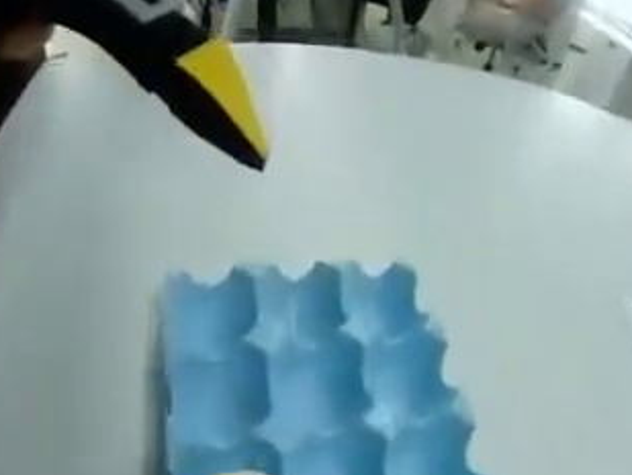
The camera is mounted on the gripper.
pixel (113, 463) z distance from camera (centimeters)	17
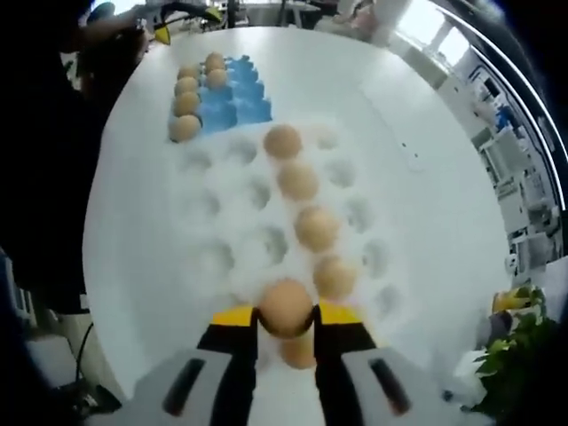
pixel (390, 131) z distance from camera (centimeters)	29
